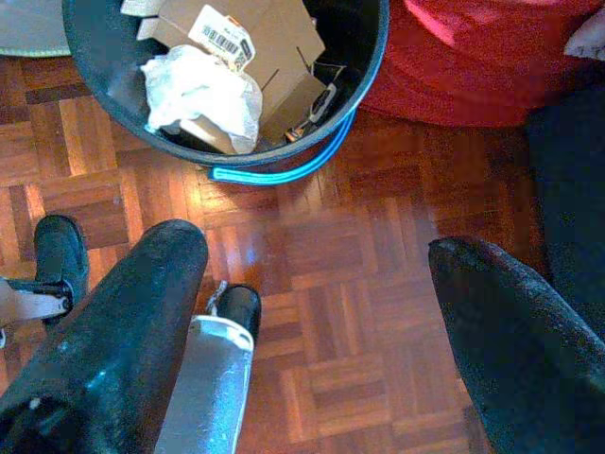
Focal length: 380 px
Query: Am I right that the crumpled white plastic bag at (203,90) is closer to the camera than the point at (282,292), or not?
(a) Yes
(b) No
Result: (a)
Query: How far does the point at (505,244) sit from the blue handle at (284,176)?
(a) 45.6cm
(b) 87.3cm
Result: (a)
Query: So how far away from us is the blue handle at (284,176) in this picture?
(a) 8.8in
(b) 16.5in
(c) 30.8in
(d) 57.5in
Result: (b)
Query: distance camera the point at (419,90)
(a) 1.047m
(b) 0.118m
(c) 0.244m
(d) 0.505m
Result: (d)
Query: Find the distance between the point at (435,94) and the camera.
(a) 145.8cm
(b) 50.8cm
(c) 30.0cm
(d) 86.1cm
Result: (b)
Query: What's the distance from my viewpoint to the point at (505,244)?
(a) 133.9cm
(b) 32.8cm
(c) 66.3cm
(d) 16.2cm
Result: (c)
